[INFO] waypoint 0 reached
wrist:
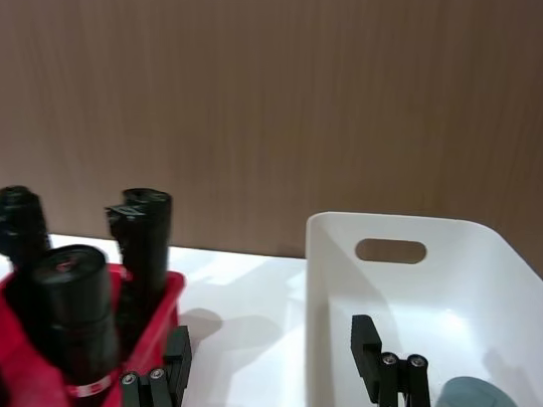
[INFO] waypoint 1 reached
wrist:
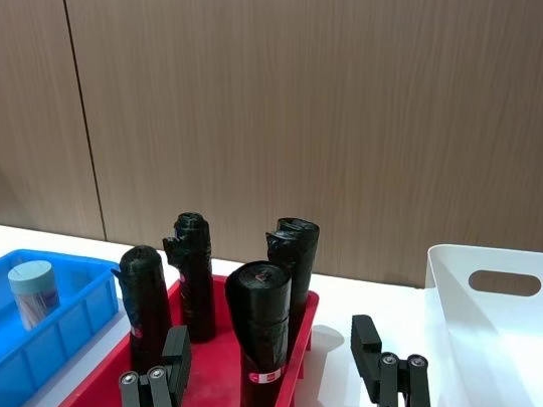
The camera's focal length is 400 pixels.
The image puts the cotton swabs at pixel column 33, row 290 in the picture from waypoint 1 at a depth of 0.473 m.
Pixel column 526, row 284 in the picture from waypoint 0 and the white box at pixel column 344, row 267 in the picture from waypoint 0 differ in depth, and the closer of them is pixel column 526, row 284 in the picture from waypoint 0.
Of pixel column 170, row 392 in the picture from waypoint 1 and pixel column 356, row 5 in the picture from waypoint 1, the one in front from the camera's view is pixel column 170, row 392 in the picture from waypoint 1.
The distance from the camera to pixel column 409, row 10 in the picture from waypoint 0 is 0.420 m.
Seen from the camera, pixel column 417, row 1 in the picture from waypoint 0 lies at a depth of 0.416 m.
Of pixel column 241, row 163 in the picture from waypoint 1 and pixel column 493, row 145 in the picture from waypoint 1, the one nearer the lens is pixel column 493, row 145 in the picture from waypoint 1.
